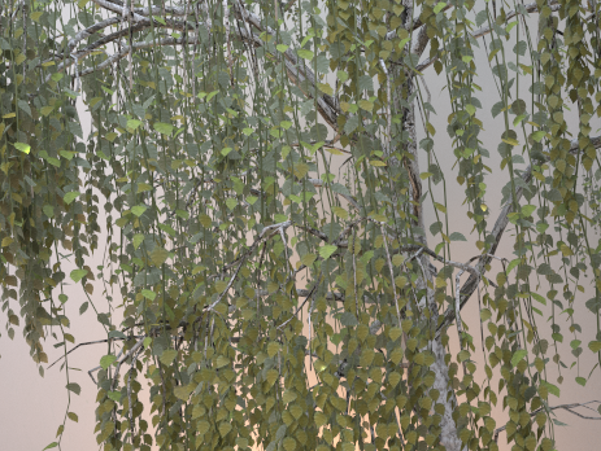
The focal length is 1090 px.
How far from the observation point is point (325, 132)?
5.06ft

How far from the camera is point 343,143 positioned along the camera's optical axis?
1.96 meters

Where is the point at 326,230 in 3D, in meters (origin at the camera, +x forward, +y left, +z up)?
(1.52, -0.03, -0.01)

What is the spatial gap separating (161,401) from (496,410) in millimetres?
1419

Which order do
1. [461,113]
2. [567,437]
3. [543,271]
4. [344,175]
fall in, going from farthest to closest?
1. [344,175]
2. [567,437]
3. [461,113]
4. [543,271]

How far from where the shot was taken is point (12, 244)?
1.97m

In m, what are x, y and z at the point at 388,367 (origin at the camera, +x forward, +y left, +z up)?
(1.51, -0.12, -0.19)

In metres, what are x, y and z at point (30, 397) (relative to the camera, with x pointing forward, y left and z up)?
(4.26, 0.96, -0.64)

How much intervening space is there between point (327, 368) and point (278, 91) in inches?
15.4

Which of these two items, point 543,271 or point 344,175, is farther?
point 344,175

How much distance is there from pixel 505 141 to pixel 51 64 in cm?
90

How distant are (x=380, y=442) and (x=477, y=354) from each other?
169cm

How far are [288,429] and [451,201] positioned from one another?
1.85 meters

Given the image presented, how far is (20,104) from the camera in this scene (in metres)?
1.98

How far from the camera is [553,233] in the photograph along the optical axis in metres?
3.02

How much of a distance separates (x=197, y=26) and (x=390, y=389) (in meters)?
0.74

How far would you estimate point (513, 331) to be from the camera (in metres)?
1.65

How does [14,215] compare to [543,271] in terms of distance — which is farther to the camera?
[14,215]

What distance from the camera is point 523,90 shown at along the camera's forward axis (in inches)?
122

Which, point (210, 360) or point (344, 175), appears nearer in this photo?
point (210, 360)

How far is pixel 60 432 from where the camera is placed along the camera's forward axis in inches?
89.4

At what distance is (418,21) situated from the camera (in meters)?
2.25

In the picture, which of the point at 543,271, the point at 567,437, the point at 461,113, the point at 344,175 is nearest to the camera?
the point at 543,271
